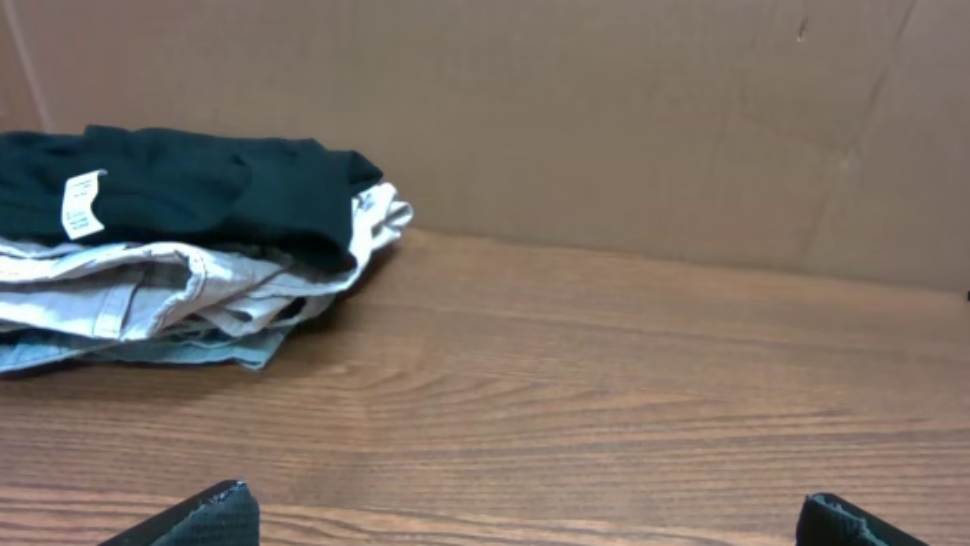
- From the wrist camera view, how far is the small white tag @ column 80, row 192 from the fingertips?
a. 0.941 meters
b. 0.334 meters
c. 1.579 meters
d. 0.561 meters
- b
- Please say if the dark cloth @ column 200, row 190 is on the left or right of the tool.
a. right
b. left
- b
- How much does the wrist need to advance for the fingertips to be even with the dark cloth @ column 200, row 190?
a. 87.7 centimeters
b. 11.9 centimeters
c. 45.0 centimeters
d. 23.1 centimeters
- d
